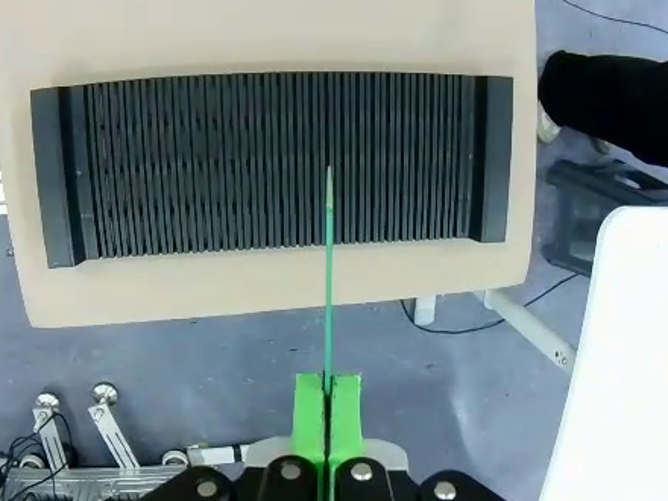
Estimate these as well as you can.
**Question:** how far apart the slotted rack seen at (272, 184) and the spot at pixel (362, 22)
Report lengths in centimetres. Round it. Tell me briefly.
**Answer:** My estimate is 19 cm.

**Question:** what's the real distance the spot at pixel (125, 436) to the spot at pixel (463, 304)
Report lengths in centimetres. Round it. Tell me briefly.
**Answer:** roughly 116 cm

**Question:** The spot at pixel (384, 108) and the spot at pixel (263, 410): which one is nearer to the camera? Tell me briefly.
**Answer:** the spot at pixel (384, 108)

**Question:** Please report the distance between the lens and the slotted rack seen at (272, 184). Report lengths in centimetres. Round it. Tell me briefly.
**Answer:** The depth is 54 cm.

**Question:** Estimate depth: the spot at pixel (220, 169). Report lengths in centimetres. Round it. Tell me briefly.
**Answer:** That's 53 cm.

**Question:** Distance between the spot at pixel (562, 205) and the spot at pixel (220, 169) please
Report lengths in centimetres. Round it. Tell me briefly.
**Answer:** The distance is about 139 cm.

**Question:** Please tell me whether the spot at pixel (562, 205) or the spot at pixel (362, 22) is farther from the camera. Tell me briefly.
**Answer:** My answer is the spot at pixel (562, 205).

